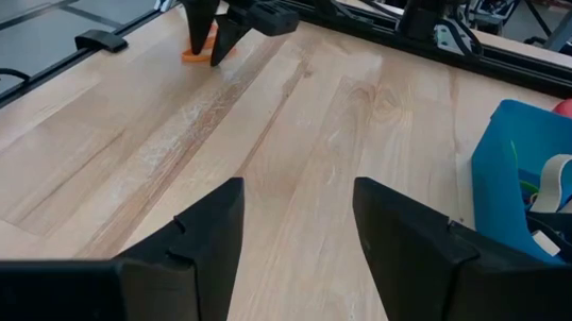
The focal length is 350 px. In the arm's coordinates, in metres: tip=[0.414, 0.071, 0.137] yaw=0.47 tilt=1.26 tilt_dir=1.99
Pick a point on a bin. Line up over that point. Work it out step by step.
Bin: at (515, 178)
Spot straight below the gripper: below the image
Error right in the image ≈ 0.181 m
Error up in the image ≈ 0.096 m
Image right, in the arm's axes = (cos(yaw), sin(yaw)) = (cos(0.47), sin(0.47)) = (0.892, 0.453)
Image up, in the arm's axes = (-sin(yaw), cos(yaw)) = (-0.453, 0.892)
Move = error right · image right + error up · image up = 0.181 · (0.892, 0.453) + 0.096 · (-0.453, 0.892) = (0.118, 0.168) m
Goal = tip + move = (0.414, 0.071) + (0.118, 0.168) = (0.532, 0.239) m
Length of the move = √(0.118² + 0.168²) = 0.205 m
Lined up before the move (within 0.02 m)? 0.205 ≥ 0.02, so no
